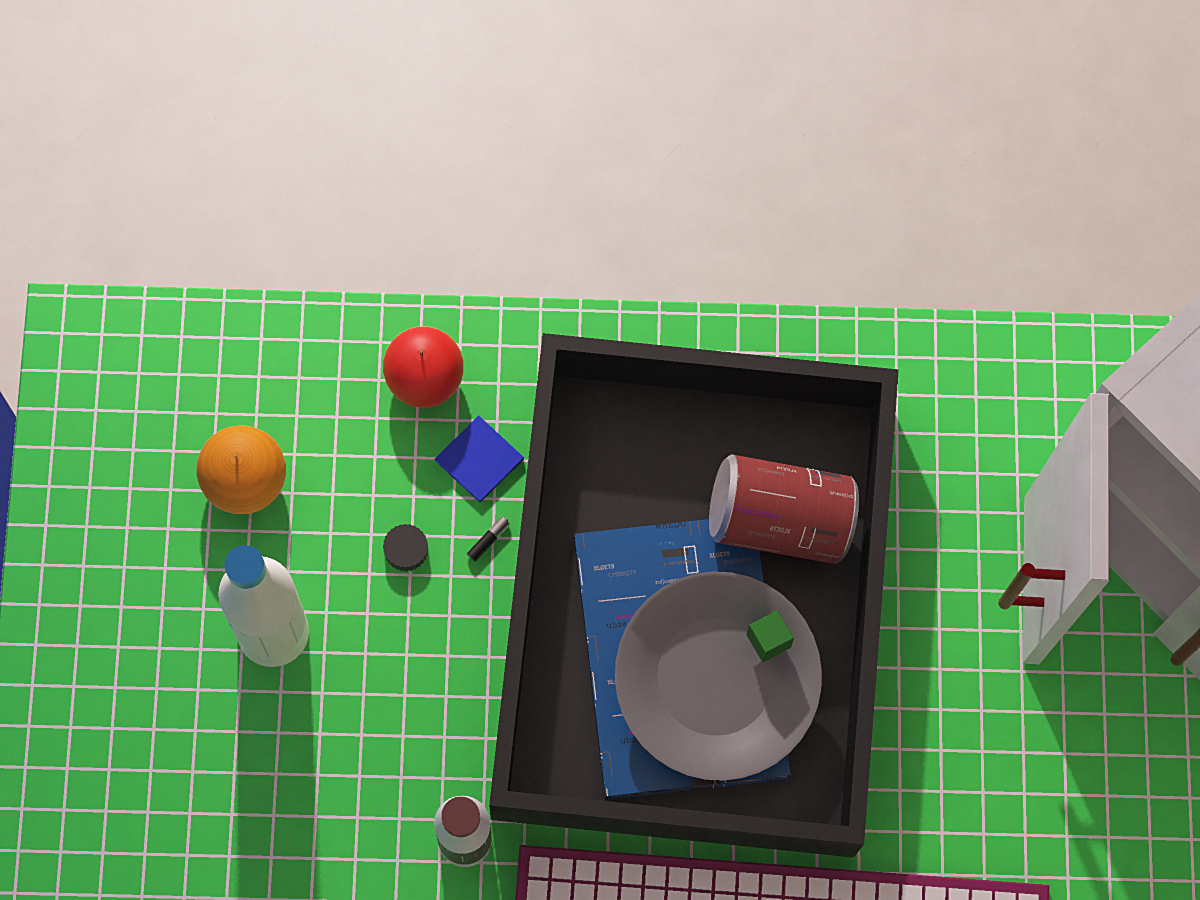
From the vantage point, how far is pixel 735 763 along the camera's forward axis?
2210 mm

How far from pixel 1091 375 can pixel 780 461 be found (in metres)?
0.284

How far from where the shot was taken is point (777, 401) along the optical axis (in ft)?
7.666

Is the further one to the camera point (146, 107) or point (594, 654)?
point (146, 107)

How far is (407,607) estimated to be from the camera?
2.281m

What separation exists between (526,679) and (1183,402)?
1.948 ft

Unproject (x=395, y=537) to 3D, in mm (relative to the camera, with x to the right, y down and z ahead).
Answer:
(-172, 74, 2283)

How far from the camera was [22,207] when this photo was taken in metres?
3.140

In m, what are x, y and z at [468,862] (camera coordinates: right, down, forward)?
(-0.106, 0.334, 2.196)

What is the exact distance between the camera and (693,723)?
222.5 cm

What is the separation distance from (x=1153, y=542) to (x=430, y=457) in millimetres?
618

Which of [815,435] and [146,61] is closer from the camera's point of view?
[815,435]

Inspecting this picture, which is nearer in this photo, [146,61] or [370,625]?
[370,625]

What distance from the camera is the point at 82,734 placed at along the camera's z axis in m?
2.245

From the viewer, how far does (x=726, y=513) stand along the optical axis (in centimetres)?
221.1

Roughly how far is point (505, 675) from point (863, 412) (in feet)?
1.309

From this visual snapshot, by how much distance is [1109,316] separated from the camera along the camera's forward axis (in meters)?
2.368

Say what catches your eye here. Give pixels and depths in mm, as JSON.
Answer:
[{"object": "bottle", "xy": [463, 831], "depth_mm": 2099}, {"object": "cap", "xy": [405, 547], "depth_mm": 2281}]
